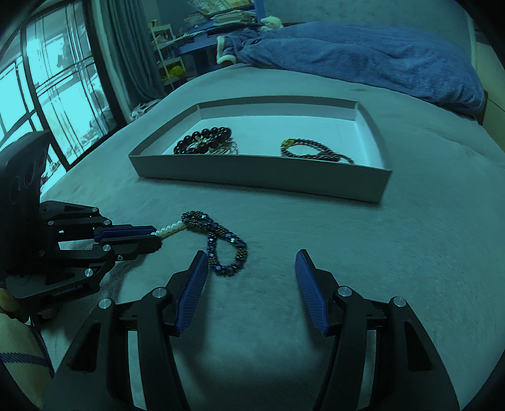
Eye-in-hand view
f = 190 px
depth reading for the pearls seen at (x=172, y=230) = 15.7 cm
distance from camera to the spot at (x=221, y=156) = 16.4 cm
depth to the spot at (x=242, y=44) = 78.0 cm
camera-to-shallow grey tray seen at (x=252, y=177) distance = 17.3 cm
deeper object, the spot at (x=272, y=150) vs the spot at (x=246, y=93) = the spot at (x=246, y=93)
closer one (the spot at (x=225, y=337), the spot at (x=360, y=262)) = the spot at (x=225, y=337)
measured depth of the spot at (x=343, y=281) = 11.0 cm
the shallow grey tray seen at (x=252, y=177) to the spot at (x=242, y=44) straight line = 105.1 cm
